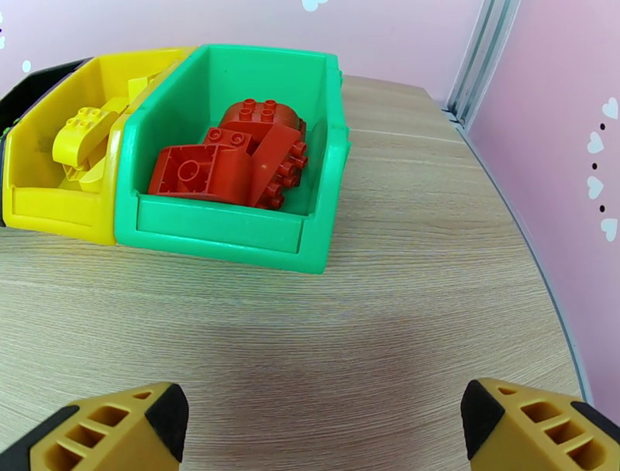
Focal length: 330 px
Aligning with the yellow container at column 55, row 205. Lateral correction? Vertical correction? Left: 16.2 centimeters and up: 3.9 centimeters
Compute the distance from the fingertips to the green container at column 225, row 232. 9.8 centimeters
What's the approach-axis offset to the yellow container at column 55, row 205 from the fingertips? 8.1 centimeters
